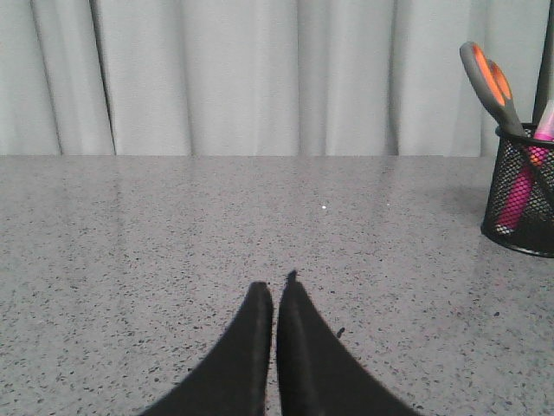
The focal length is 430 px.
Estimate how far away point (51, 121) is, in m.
0.586
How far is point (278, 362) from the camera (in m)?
0.105
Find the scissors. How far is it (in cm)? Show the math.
Pixel: (487, 78)
Opposite edges: (469, 42), (515, 134)
Size in the image = √((515 - 469)² + (134 - 42)²) = 103 px
Actual size ≈ 9.0 cm
Distance from the camera = focal length × actual size / size in the image = 430 × 9.0 / 103 = 37.6 cm
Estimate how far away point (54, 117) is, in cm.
58.8
